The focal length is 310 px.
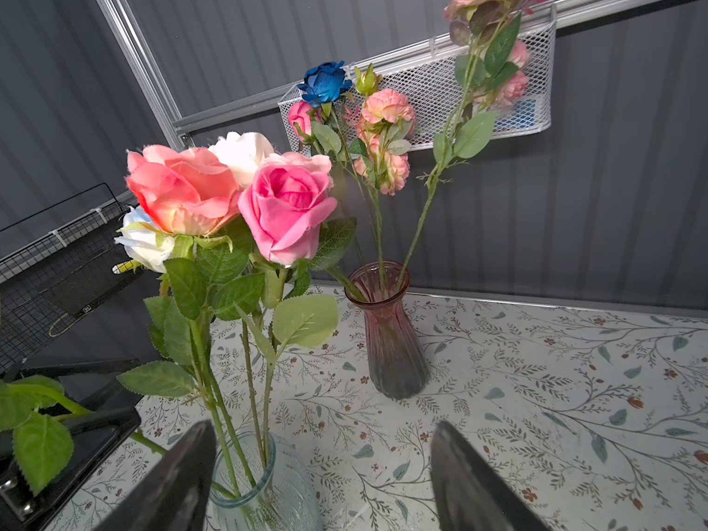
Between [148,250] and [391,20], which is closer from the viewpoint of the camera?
[148,250]

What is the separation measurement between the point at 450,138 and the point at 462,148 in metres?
0.020

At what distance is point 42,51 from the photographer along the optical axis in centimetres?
54.8

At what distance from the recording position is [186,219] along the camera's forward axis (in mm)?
184

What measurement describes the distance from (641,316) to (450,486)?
2.217ft

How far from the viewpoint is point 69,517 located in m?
0.512

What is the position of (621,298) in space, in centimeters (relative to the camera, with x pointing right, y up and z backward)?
(48.7, -5.6, -63.3)

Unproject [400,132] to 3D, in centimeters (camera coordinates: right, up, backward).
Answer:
(5.9, 16.8, -42.6)

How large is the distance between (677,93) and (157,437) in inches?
38.83

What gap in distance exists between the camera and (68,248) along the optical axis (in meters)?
0.590

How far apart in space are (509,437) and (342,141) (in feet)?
1.525

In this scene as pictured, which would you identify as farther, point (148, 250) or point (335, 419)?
point (335, 419)

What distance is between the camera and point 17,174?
522mm

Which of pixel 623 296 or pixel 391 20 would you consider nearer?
pixel 391 20

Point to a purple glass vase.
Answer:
[388, 331]

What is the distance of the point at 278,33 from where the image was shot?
0.575 meters

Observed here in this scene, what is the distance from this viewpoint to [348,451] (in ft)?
1.671

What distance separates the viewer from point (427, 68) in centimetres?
49.1
